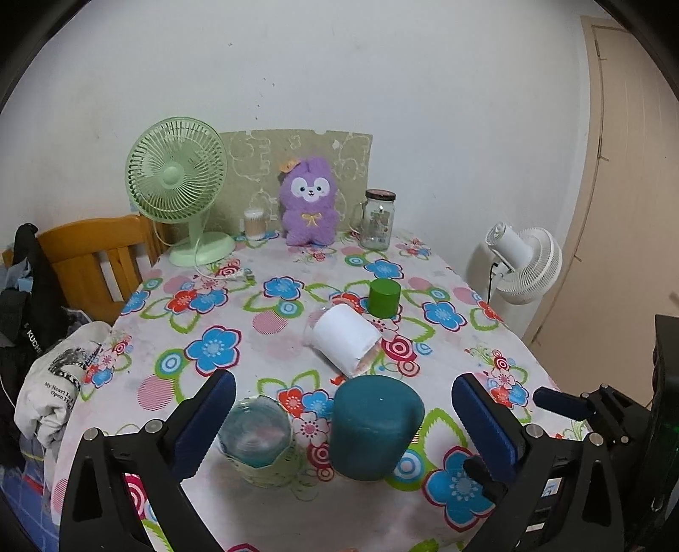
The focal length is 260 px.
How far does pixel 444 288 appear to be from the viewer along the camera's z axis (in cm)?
50.7

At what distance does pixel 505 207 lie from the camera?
0.799m

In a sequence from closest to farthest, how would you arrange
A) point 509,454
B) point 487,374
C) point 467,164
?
1. point 509,454
2. point 487,374
3. point 467,164

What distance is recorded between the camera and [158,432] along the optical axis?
61 mm

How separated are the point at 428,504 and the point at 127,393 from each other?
37.1 cm

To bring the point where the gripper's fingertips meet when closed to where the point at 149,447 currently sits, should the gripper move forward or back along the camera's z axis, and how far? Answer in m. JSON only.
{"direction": "back", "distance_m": 0.078}

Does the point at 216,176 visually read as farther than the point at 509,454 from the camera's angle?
Yes

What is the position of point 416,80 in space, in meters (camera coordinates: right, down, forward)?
(0.208, -0.600, 0.519)

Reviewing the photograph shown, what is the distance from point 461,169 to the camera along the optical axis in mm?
694

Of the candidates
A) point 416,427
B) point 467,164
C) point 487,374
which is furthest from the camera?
point 467,164

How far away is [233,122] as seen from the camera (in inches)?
19.84

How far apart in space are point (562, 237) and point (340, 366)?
4.432ft

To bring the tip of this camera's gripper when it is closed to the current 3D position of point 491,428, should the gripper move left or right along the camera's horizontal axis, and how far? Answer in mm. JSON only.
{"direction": "right", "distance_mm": 53}

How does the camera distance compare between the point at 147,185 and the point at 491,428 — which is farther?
the point at 147,185

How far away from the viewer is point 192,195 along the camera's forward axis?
16.23 inches

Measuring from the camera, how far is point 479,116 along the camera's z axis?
59.7 cm

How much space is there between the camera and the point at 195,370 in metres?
0.291

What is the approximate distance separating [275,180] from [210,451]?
24.37 inches

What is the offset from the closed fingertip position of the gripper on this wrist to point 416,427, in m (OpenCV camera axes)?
(0.050, 0.052, 0.022)

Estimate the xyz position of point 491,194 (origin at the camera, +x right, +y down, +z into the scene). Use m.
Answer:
(0.527, -0.359, 0.762)

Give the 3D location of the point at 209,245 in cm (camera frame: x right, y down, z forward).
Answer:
(-31.6, -12.2, 55.9)

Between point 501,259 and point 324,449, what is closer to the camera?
point 324,449

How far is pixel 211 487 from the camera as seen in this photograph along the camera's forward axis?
175 mm

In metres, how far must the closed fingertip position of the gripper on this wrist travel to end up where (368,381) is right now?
0.058

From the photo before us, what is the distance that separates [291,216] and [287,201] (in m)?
0.041

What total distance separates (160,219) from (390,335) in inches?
19.39

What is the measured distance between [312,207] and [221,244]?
23.6cm
